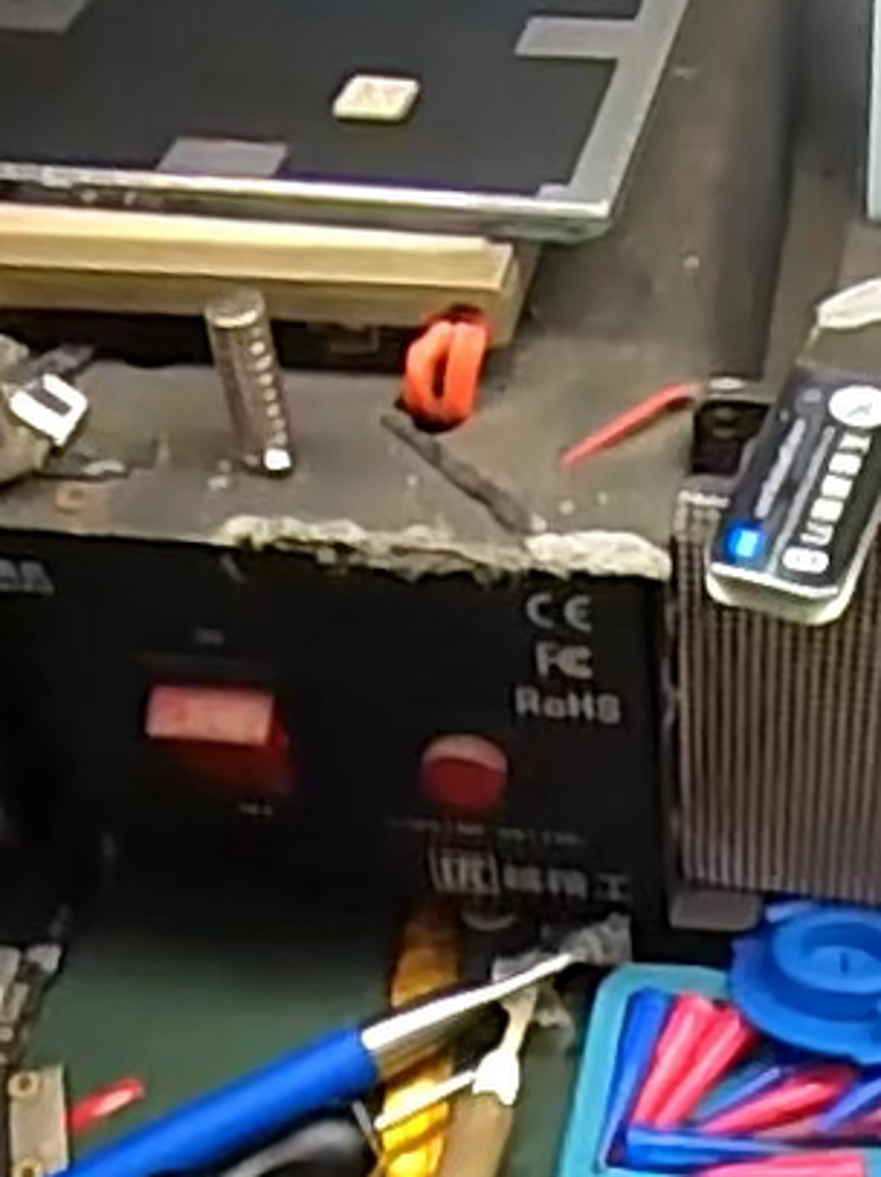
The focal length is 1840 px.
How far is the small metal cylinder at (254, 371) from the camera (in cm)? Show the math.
Endpoints: (229, 292), (274, 476)
Physical size ≈ 2.5 cm
Size in pixels = √((274 - 229)² + (476 - 292)²) = 189 px
Distance from the camera = focal length × physical size / size in pixels = 1840 × 2.5 / 189 = 24.3 cm
